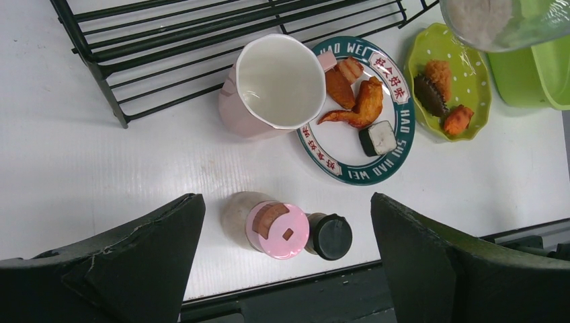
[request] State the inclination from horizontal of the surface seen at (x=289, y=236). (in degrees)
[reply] About 2°
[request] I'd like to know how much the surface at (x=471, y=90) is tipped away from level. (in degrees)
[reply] About 6°
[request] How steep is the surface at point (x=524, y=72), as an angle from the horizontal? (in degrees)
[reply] About 72°
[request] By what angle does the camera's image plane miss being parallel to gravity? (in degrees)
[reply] About 66°
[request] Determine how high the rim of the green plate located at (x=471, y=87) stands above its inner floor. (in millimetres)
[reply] About 16 millimetres
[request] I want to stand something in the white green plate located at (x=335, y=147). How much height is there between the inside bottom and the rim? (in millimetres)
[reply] About 17 millimetres
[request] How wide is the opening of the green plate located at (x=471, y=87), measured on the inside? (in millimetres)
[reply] About 184 millimetres
